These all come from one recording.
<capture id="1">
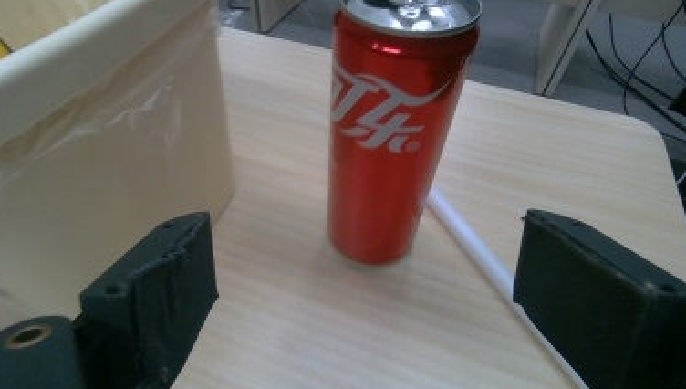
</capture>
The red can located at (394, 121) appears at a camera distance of 0.16 m.
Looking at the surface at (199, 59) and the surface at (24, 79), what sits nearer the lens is the surface at (24, 79).
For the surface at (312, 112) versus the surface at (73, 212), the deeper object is the surface at (312, 112).
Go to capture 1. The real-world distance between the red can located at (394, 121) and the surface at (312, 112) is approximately 0.19 m.
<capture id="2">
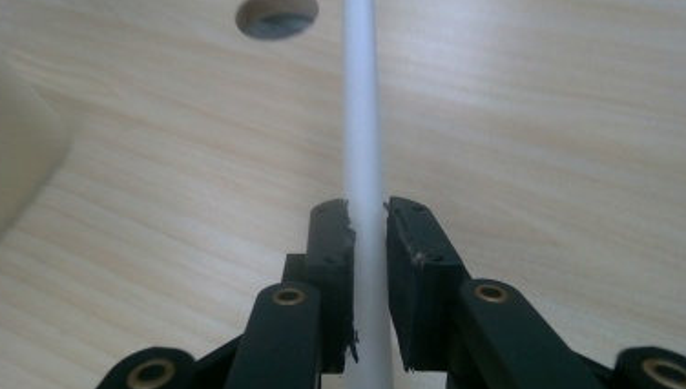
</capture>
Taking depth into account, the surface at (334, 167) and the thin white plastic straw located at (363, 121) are 0.06 m apart.
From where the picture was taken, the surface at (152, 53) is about 0.22 m away.
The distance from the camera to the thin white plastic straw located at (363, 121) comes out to 0.12 m.
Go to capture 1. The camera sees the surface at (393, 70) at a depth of 0.15 m.
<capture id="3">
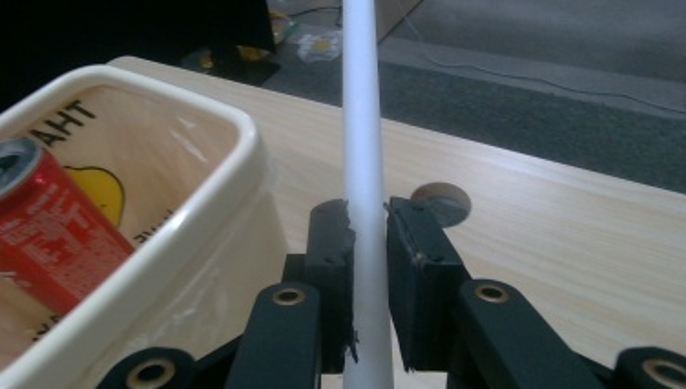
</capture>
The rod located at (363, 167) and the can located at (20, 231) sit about 0.17 m from each other.
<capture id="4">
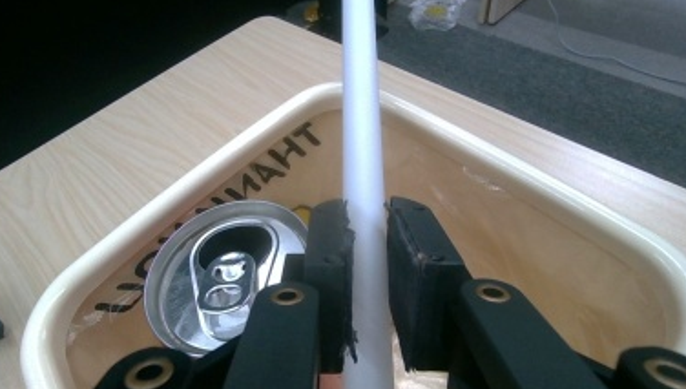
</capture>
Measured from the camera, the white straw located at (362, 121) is 0.13 m away.
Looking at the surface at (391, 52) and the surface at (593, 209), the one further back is the surface at (391, 52).
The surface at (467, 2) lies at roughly 1.68 m from the camera.
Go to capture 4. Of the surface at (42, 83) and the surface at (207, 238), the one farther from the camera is the surface at (42, 83).
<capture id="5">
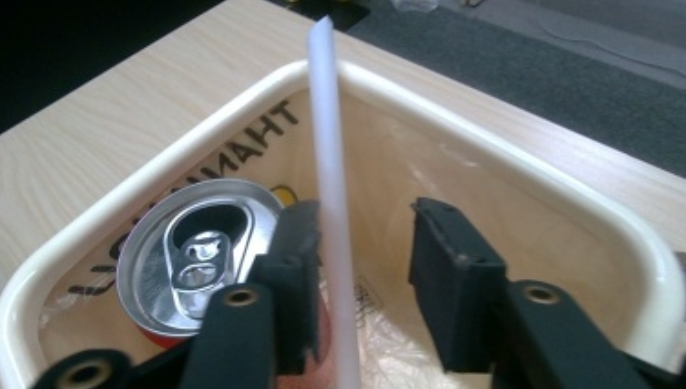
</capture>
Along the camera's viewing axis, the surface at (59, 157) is 0.37 m out.
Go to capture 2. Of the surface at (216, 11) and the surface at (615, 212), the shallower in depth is the surface at (615, 212).
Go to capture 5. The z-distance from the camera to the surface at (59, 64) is 0.82 m.
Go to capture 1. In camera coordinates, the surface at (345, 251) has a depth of 0.24 m.
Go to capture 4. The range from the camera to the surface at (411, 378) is 0.23 m.
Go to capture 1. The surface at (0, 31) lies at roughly 0.23 m from the camera.
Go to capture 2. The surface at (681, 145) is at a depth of 0.18 m.
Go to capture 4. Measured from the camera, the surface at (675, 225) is 0.28 m away.
